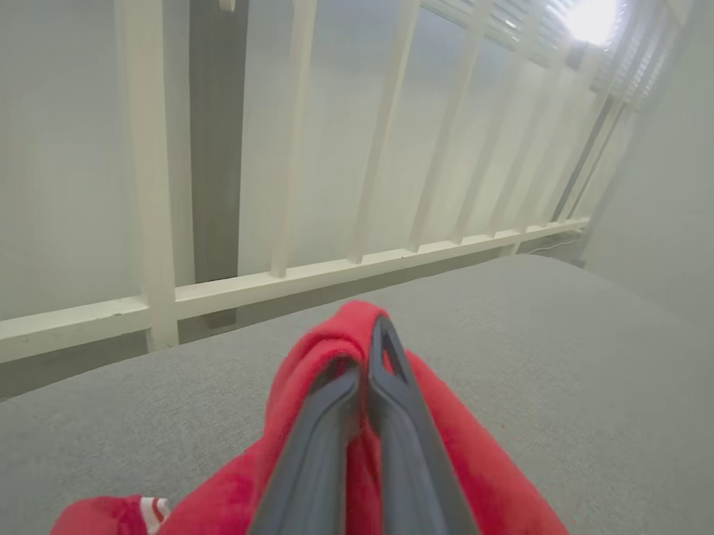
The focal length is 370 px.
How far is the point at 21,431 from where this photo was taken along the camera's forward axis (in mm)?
227

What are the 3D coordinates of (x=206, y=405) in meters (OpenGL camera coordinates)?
(-0.110, -0.100, -0.258)

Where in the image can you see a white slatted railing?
[292,151]

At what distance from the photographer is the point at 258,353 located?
312mm

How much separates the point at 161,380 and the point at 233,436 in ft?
0.27

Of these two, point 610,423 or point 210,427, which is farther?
point 610,423

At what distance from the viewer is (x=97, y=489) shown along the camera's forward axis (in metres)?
0.20

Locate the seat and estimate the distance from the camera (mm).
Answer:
(552, 357), 352 mm

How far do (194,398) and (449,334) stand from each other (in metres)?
0.23

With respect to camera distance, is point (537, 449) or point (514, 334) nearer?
point (537, 449)

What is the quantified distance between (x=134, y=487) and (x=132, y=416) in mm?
56

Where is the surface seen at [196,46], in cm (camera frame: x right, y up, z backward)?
(-17.8, 24.4, -41.8)

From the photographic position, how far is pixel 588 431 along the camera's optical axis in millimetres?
273

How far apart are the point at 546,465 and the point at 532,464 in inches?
0.44

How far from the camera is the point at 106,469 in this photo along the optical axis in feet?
0.69

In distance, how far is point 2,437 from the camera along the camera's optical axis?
22.4 cm

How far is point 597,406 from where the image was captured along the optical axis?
299 mm

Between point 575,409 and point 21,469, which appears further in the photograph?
point 575,409

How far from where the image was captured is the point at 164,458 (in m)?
0.22
